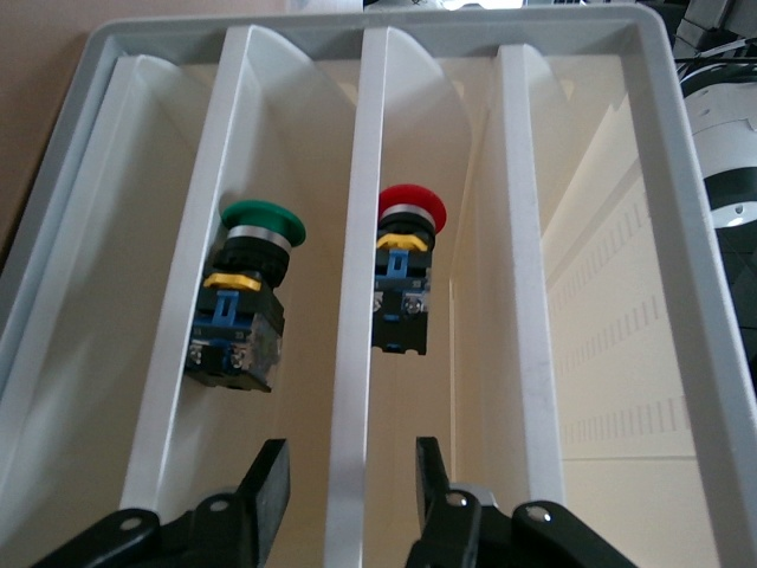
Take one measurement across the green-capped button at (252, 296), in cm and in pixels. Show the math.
Actual size ≈ 3.4 cm
Edge pixels: (200, 285), (281, 303)
Apparent size = √((281 − 200)² + (303 − 285)²) = 83 px
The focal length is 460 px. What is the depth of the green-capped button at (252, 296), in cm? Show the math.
Distance from the camera = focal length × actual size ÷ apparent size = 460 × 3.4 ÷ 83 = 18.8 cm
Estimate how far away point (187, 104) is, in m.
0.267
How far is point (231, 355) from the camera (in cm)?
17.5
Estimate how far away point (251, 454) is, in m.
0.247
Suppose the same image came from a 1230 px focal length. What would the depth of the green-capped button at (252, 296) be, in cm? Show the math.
Distance from the camera = focal length × actual size ÷ apparent size = 1230 × 3.4 ÷ 83 = 50.4 cm
